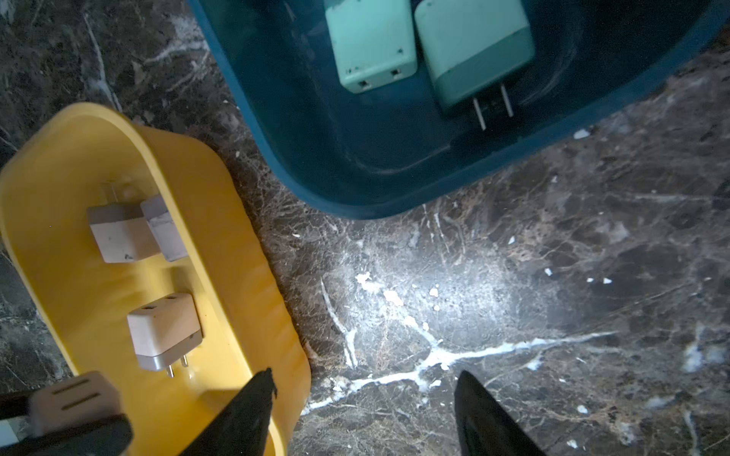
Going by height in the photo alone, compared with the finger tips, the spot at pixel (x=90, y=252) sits higher.
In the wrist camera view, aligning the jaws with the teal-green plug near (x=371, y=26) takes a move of 0 centimeters right and 11 centimeters up.
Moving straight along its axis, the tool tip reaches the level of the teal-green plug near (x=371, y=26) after 9 centimeters.
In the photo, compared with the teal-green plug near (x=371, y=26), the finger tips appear lower.
